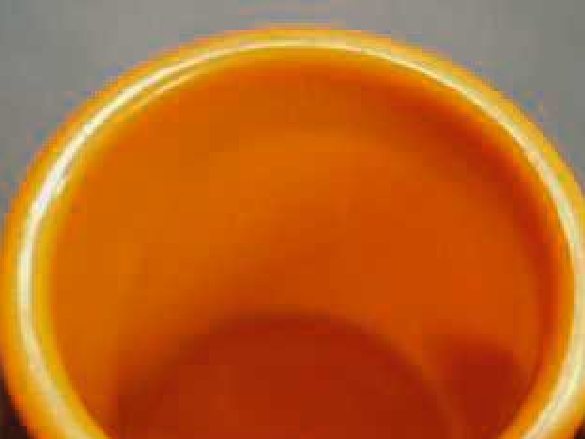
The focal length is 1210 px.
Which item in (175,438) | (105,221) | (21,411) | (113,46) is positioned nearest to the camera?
(21,411)

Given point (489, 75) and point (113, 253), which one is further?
point (489, 75)

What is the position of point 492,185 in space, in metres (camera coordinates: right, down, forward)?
(0.021, -0.004, 0.128)

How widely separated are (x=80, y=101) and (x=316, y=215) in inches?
2.96

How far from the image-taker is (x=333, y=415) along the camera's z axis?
162 millimetres

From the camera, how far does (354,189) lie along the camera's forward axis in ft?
0.472

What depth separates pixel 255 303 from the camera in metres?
0.159

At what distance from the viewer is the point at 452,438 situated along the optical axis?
151 mm

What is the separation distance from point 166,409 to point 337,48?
5.7cm

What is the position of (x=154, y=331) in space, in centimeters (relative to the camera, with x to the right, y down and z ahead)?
(-1.7, 1.4, 15.2)

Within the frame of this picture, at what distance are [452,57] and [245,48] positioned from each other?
0.318ft

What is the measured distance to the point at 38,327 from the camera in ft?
0.359

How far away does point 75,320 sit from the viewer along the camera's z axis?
12.4 centimetres

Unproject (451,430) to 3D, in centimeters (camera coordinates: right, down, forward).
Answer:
(2.0, 2.7, 15.2)

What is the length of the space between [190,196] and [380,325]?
33 mm

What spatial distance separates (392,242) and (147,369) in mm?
35

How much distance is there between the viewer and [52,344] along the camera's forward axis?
10.9 centimetres

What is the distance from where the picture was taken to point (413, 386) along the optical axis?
0.515ft

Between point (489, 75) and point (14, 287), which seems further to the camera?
point (489, 75)

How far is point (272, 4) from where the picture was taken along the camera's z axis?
8.70 inches

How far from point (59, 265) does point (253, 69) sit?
0.030m

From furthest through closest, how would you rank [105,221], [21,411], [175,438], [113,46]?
[113,46]
[175,438]
[105,221]
[21,411]

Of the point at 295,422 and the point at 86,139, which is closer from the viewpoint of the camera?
the point at 86,139
